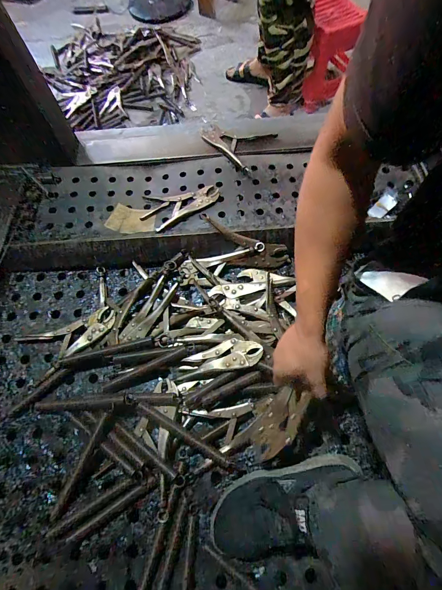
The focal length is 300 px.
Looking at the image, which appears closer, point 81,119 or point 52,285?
point 52,285

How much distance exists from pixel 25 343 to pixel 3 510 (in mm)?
314

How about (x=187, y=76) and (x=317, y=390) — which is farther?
(x=187, y=76)

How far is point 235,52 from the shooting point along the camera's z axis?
1560mm

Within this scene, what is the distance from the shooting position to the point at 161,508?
0.533 m

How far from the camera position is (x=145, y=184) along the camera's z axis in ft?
2.755

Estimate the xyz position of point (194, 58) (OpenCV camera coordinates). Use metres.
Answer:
(-0.133, -1.195, 1.508)

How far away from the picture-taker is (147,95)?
1.420 metres

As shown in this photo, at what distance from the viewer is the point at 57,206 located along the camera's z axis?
0.804m

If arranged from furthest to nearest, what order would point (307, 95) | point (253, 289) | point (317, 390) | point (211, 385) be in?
point (307, 95)
point (253, 289)
point (211, 385)
point (317, 390)

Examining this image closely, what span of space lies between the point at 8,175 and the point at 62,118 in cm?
21.8

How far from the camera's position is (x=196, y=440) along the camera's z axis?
1.852 feet

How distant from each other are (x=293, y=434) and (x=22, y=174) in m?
0.921

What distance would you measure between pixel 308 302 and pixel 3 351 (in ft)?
2.167

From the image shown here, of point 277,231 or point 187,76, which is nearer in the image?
point 277,231

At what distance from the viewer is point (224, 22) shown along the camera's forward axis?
1722 millimetres

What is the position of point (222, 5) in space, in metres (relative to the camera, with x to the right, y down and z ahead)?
(0.011, -1.722, 1.778)

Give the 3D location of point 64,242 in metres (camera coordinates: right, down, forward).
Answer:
(-0.373, -0.126, 0.711)

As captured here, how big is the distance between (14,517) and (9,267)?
0.523 m

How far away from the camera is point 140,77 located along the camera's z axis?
144.0 cm

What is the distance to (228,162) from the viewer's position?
854mm

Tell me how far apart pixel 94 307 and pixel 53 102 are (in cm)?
58.3

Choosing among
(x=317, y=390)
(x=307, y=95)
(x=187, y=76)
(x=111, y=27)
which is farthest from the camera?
(x=111, y=27)
